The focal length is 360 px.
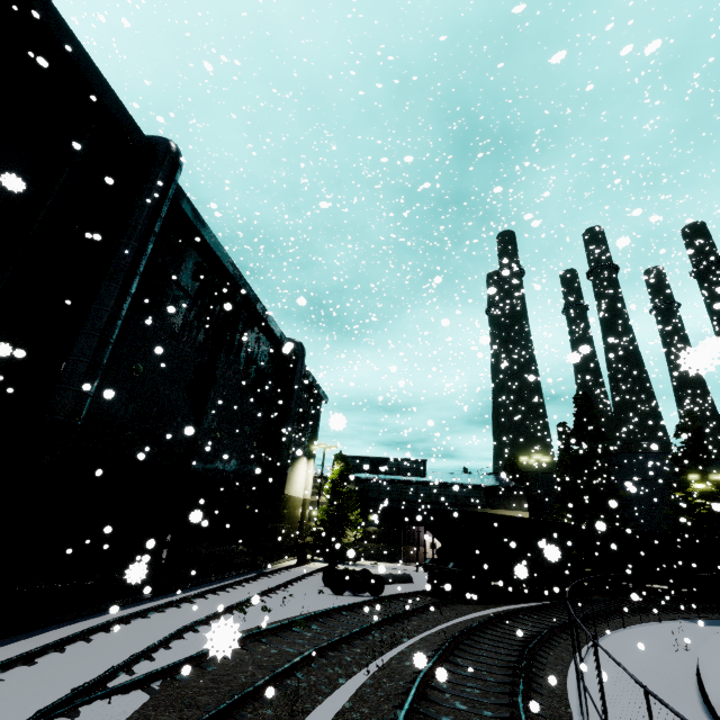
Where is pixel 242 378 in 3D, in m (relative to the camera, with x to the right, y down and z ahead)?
(-7.52, 1.19, 23.02)

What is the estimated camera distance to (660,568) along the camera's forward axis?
2636 centimetres

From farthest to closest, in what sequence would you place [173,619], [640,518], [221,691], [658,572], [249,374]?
[640,518] → [658,572] → [249,374] → [173,619] → [221,691]

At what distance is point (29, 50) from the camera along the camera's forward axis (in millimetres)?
10250

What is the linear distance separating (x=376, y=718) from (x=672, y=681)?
1054cm

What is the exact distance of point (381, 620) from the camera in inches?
505

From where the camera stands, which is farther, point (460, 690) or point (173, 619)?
point (173, 619)

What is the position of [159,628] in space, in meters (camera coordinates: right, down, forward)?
(-5.85, 7.81, 10.48)

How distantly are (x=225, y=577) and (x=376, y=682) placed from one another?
14.7 m

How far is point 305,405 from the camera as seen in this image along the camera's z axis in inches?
1394

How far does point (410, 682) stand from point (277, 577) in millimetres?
14936

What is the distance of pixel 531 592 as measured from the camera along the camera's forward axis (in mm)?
22188

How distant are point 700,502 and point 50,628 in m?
47.9

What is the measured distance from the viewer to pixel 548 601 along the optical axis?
69.9 ft

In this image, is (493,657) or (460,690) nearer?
(460,690)

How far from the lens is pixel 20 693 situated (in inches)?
250

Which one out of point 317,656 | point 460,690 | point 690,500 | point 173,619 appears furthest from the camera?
point 690,500

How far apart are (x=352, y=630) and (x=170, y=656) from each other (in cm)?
583

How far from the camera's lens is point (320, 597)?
56.4ft

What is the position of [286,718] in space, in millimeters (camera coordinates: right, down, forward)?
(-1362, 6621, 6652)

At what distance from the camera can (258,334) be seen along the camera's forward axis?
24906 mm

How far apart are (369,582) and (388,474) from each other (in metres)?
22.4

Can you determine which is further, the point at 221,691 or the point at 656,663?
the point at 656,663
